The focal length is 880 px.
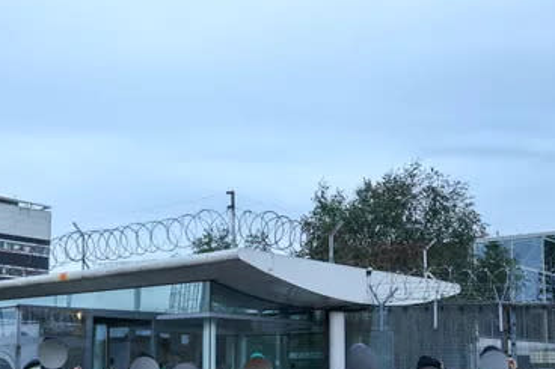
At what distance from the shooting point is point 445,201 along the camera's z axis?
32375 mm

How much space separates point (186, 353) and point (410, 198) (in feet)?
67.6

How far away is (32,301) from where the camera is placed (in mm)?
15217

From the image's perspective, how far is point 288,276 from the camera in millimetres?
12186

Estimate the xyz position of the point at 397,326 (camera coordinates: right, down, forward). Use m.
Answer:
(1.84, 2.19, 13.61)

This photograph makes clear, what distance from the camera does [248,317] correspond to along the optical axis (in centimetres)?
1315

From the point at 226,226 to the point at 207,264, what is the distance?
25.2 inches

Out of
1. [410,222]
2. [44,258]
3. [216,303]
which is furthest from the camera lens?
[44,258]

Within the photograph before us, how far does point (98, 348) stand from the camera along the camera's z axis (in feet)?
40.2

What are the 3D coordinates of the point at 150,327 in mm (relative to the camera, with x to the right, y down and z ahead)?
(-1869, 2102, 12663)

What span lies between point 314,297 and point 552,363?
3.60 meters

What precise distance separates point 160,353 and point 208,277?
140 centimetres

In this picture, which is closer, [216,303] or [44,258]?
[216,303]

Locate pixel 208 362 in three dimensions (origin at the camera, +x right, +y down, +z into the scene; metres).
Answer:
(-1.01, 2.64, 12.81)

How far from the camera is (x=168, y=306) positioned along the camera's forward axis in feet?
42.4

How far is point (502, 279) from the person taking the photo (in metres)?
13.5

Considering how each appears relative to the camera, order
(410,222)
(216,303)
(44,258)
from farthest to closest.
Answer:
(44,258) → (410,222) → (216,303)

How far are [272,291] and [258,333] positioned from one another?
93cm

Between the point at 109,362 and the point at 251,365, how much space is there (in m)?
2.68

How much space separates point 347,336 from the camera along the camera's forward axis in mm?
14070

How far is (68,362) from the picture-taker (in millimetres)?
11530
